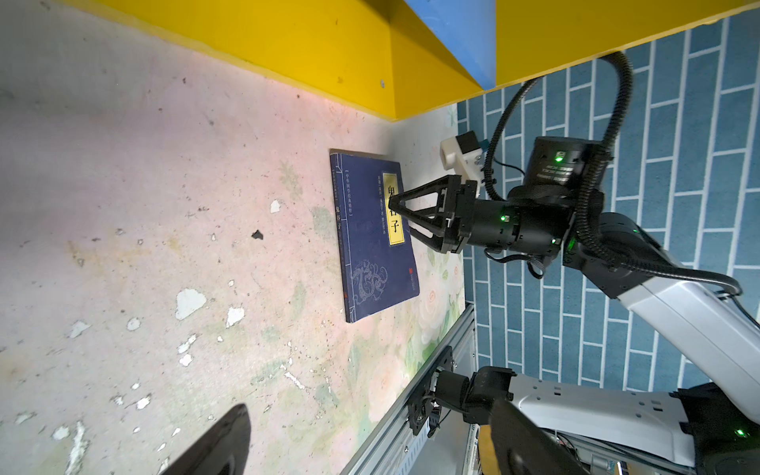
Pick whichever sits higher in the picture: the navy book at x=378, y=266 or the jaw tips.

the navy book at x=378, y=266

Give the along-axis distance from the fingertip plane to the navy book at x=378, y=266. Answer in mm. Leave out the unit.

246

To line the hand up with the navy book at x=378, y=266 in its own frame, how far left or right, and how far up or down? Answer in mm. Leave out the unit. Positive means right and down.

[+10, +85]

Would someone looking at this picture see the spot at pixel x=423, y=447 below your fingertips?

yes

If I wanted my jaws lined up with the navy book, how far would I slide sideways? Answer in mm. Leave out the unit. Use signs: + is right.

+10

